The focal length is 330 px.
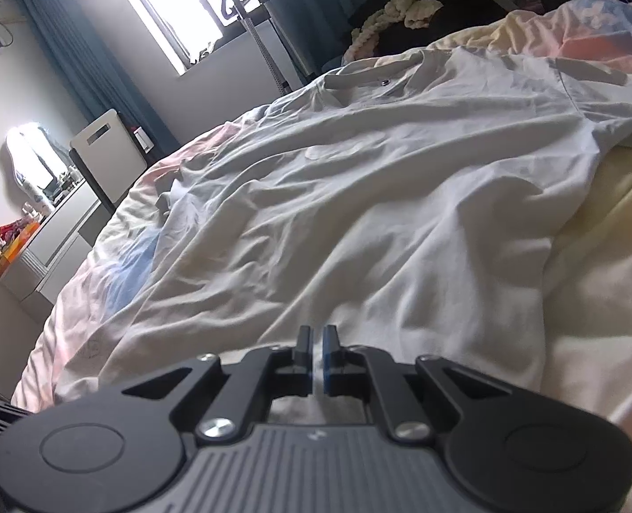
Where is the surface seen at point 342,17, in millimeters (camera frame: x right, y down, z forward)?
(131, -1153, 1294)

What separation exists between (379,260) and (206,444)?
16.7cm

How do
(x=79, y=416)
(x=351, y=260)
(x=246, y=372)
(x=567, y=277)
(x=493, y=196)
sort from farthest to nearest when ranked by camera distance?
(x=351, y=260) → (x=493, y=196) → (x=567, y=277) → (x=246, y=372) → (x=79, y=416)

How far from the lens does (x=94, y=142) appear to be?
42.56 inches

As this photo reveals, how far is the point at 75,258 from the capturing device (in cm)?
114.5

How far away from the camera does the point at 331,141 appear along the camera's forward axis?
386 mm

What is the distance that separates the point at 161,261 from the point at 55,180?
2797 mm

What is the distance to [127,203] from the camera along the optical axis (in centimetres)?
65.7

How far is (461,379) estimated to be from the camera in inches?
2.94

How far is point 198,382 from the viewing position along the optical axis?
0.076m

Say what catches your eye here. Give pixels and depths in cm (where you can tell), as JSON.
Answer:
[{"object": "shirt", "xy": [367, 200], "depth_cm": 24.6}, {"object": "white chair", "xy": [110, 155], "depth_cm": 116.4}, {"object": "bright window", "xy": [176, 9]}]

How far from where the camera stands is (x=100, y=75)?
4.888ft

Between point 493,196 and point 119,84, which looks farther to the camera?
point 119,84

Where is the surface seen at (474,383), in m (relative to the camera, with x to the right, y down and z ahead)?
(0.039, 0.031, 0.071)

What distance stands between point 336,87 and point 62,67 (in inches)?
83.84

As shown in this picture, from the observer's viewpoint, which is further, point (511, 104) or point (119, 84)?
point (119, 84)

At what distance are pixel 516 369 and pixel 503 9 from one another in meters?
1.344

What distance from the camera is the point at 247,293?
0.242 meters
